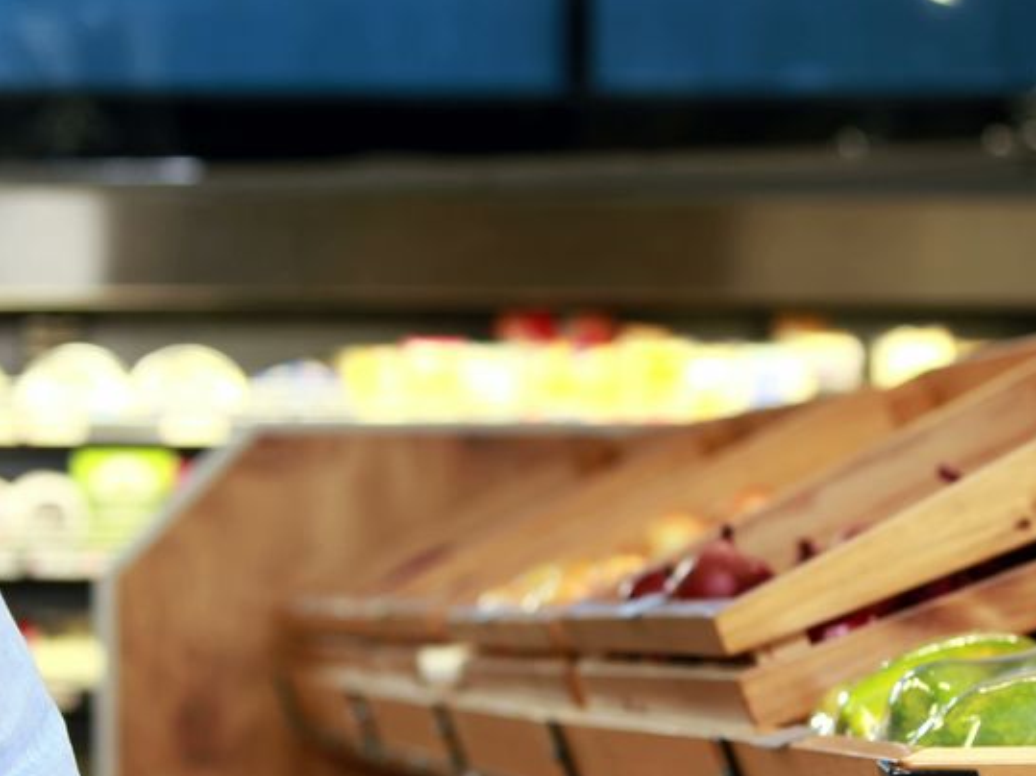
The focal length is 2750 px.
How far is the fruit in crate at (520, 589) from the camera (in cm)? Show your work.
Endpoints: (480, 609), (566, 571)
True size: about 11.7 cm
Size in the image = sqrt((566 - 480)^2 + (609 - 571)^2) = 94 px
Distance = focal length * true size / size in the image = 2750 * 11.7 / 94 = 342.3 cm
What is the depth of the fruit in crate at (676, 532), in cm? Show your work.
Endpoints: (648, 550), (715, 523)
True size: about 9.1 cm
Size in the image = sqrt((715 - 648)^2 + (550 - 523)^2) = 72 px
Distance = focal length * true size / size in the image = 2750 * 9.1 / 72 = 347.6 cm
